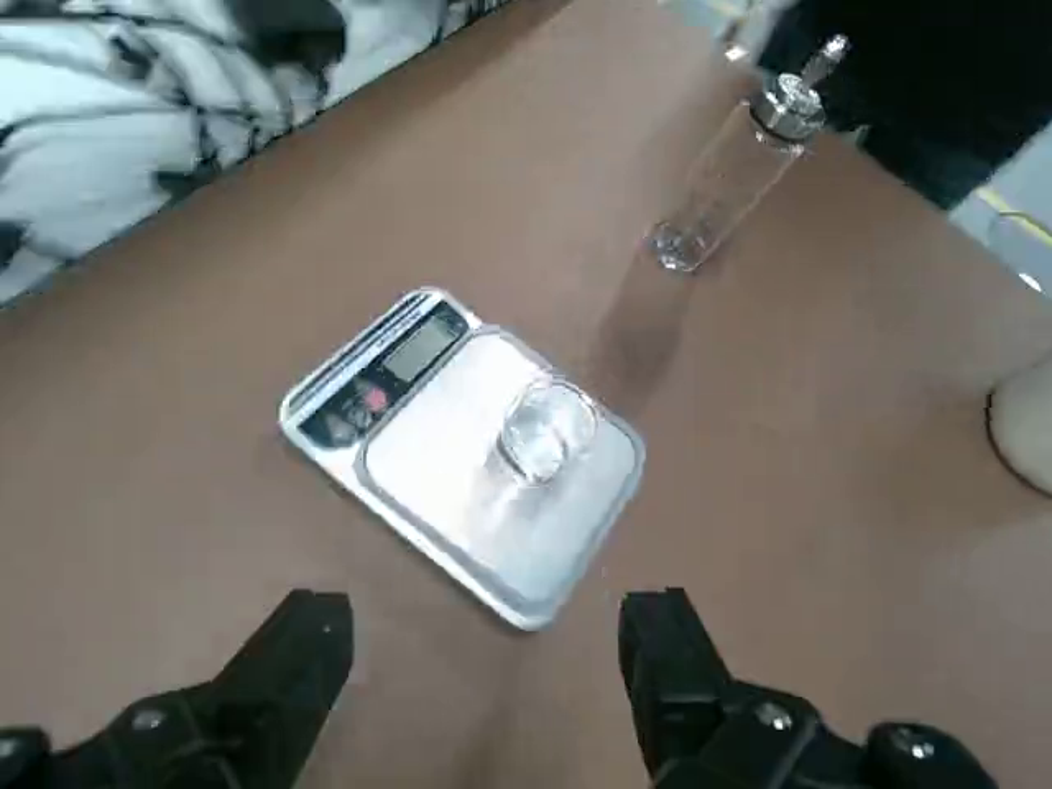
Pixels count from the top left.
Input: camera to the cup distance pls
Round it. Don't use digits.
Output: forty-one centimetres
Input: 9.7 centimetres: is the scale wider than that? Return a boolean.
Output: true
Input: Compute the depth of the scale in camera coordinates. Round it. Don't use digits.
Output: thirty-eight centimetres
